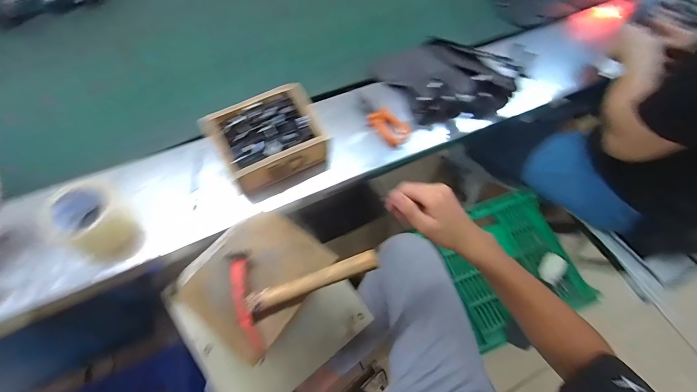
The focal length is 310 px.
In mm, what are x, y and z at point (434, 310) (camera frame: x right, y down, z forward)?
(161, 214, 584)

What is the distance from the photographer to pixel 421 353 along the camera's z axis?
56.0cm

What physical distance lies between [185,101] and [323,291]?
51.3cm

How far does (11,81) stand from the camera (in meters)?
0.794

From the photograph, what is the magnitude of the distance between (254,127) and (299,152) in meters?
0.096

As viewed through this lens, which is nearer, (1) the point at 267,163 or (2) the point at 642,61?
(1) the point at 267,163

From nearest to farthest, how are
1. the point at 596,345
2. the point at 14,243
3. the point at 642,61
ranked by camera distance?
the point at 596,345 → the point at 14,243 → the point at 642,61

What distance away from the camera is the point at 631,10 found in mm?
871

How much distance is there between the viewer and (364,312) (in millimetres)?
587

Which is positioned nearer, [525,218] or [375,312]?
[375,312]

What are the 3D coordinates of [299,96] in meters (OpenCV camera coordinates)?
(-0.091, -0.184, 0.576)

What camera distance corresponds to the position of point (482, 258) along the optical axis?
40.5 cm

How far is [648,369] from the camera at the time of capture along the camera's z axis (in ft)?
4.302

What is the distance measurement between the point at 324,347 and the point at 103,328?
3.131 ft

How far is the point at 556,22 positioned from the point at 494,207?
0.604 m

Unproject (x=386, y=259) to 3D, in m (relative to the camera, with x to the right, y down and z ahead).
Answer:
(0.080, 0.132, 0.648)

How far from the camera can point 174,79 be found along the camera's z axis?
688 millimetres

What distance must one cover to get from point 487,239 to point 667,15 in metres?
0.944

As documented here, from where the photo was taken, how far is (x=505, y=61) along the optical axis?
0.667 meters

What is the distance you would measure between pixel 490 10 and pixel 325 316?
858 mm

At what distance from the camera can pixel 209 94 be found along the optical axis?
0.732 m

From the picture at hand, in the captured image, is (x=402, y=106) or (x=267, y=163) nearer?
(x=267, y=163)

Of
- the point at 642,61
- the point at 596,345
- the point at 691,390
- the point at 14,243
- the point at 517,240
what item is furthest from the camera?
the point at 691,390
